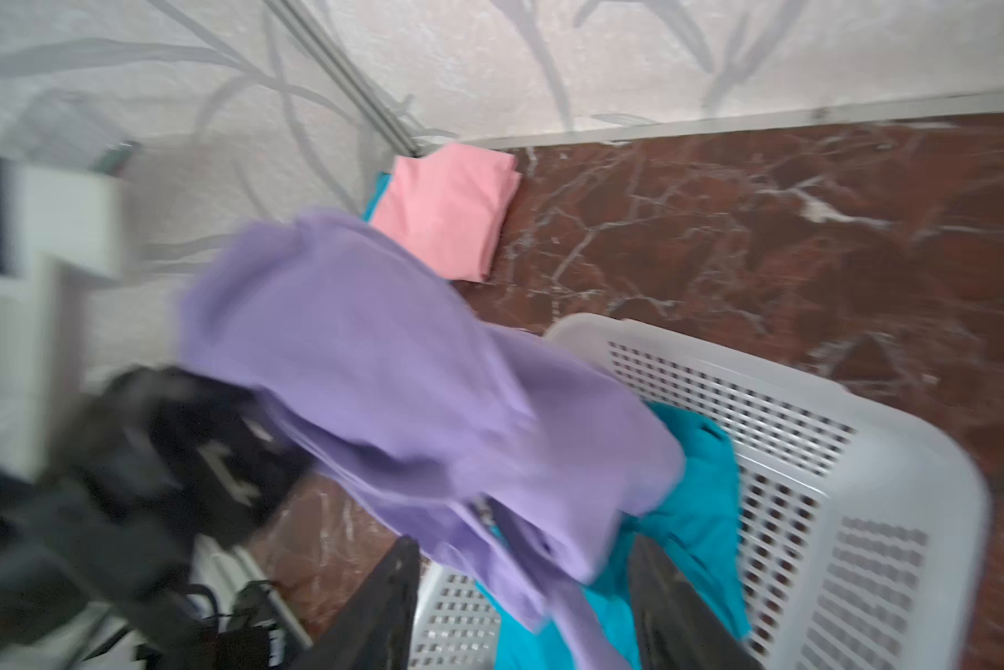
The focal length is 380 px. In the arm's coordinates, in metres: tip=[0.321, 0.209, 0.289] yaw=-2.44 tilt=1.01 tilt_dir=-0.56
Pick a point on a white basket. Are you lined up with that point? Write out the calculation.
White basket: at (865, 503)
Going straight down, the gripper lands at: (660, 546)
Error right in the image: about 0.139 m
Error up in the image: about 0.023 m
Image right, in the arm's axes = (cos(yaw), sin(yaw)) = (cos(-2.44), sin(-2.44)) = (-0.764, -0.645)
Image up, in the arm's axes = (-sin(yaw), cos(yaw)) = (0.645, -0.764)
Move = error right * image right + error up * image up = 0.139 * (-0.764, -0.645) + 0.023 * (0.645, -0.764) = (-0.091, -0.107) m
Goal = tip + move = (0.321, 0.209) + (-0.091, -0.107) = (0.230, 0.102) m
Distance to move = sqrt((-0.091)^2 + (-0.107)^2) = 0.140 m
Lined up (within 0.02 m)? 0.140 >= 0.02, so no
